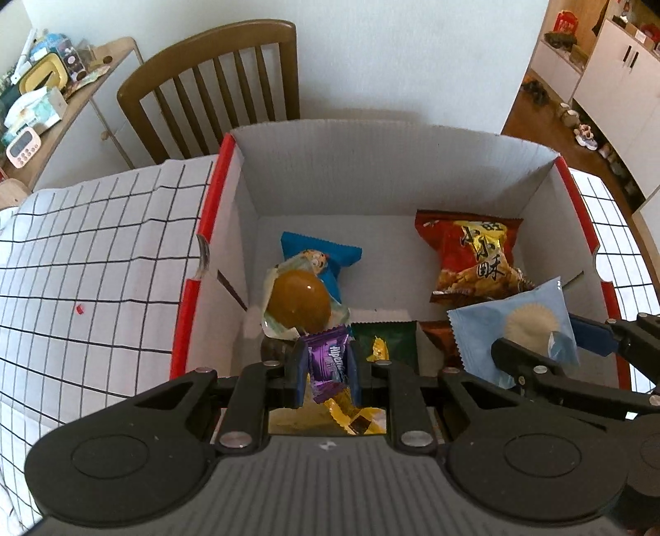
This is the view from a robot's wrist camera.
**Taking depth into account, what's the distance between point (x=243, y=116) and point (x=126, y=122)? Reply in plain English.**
Measured point to point, point (x=243, y=116) and point (x=126, y=122) are 0.340 meters apart.

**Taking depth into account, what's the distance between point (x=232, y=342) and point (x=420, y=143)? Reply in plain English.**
Measured point to point, point (x=232, y=342) and point (x=420, y=143) are 0.206 meters apart.

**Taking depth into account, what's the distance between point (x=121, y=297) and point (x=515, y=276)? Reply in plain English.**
Measured point to point, point (x=121, y=297) and point (x=515, y=276) are 0.362 meters apart.

